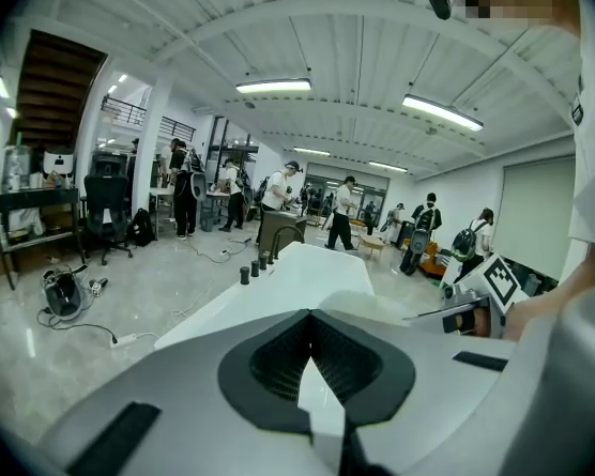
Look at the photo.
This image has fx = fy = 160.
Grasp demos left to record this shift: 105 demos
Tell me the distance from the viewpoint to the point at (206, 297). Give it in metres.
1.40
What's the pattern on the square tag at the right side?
It's a blocky black and white marker pattern, like a fiducial tag.
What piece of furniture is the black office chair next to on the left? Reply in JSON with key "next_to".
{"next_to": "dark table"}
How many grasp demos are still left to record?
There are 105 demos left to record this shift.
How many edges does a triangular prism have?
A triangular prism has 9 edges.
i need the depth for the spot at (313, 270)
Give it in metres.
1.59
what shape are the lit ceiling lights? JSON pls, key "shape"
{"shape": "long rectangle"}
